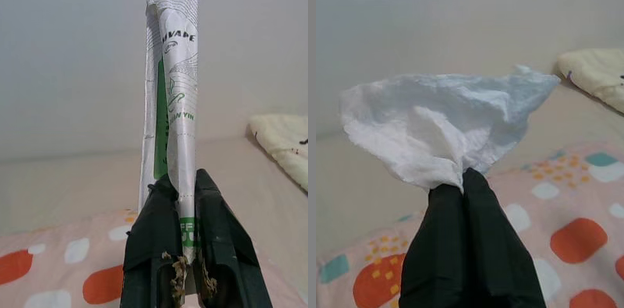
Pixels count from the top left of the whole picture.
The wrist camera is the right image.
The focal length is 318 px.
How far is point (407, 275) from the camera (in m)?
0.07
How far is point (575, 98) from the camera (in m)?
0.96
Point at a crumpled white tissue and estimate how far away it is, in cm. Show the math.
Location: (440, 121)
Edge pixels: (349, 137), (526, 124)
Size in the image = √((526 - 349)² + (137 - 124)²) = 177 px
Physical size ≈ 6.6 cm
Depth = focal length × physical size / size in the image = 318 × 6.6 / 177 = 11.9 cm
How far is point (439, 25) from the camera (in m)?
0.84
